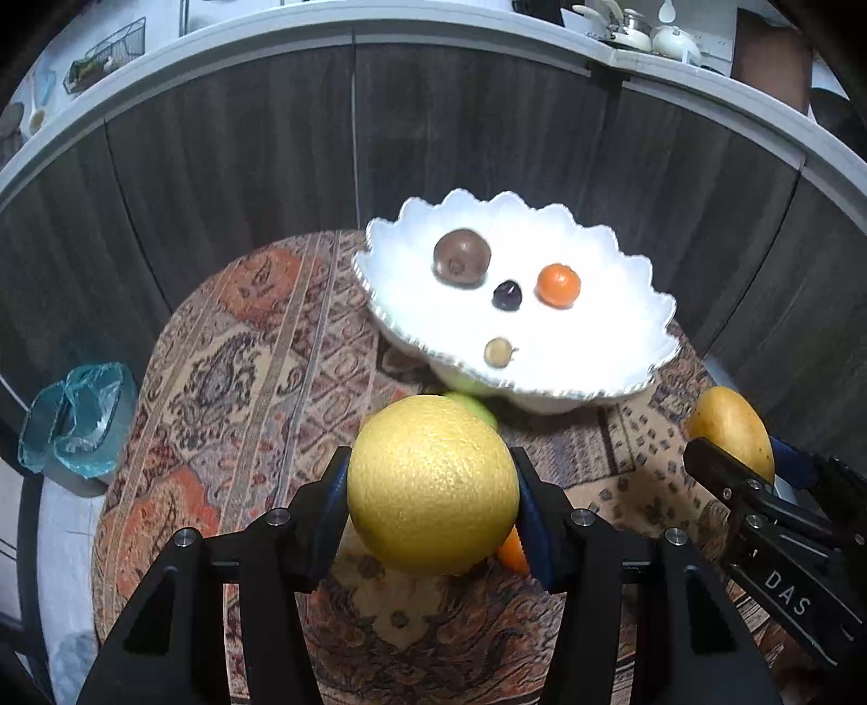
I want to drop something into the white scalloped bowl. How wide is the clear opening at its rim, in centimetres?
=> 26.9 centimeters
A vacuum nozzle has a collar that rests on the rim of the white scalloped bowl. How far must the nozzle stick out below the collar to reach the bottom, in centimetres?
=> 6.1 centimeters
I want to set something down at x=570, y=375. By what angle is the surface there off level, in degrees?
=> 11 deg
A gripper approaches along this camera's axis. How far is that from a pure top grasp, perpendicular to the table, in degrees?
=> 43 deg
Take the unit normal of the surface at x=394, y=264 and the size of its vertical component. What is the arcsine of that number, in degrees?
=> 37 deg
